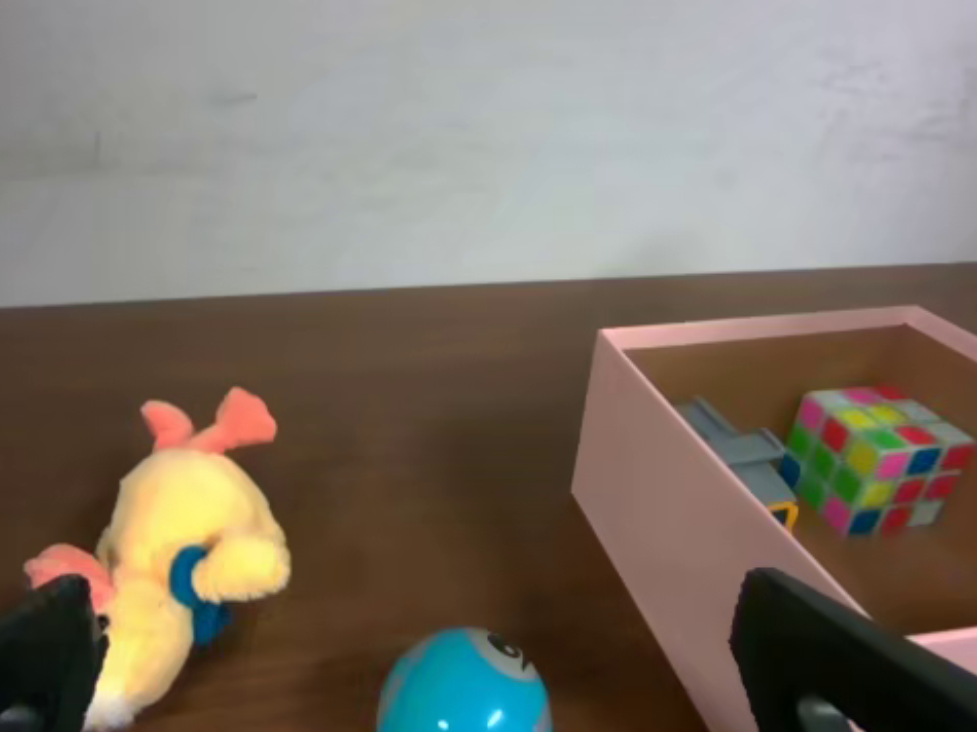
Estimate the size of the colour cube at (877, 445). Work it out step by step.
Real size ≈ 8.2 cm
Edge pixels: (829, 522), (908, 397)
Apparent size = √((908 − 829)² + (522 − 397)²) = 148 px
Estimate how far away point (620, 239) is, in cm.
64.3
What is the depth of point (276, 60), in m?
0.527
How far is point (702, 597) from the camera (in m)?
0.257
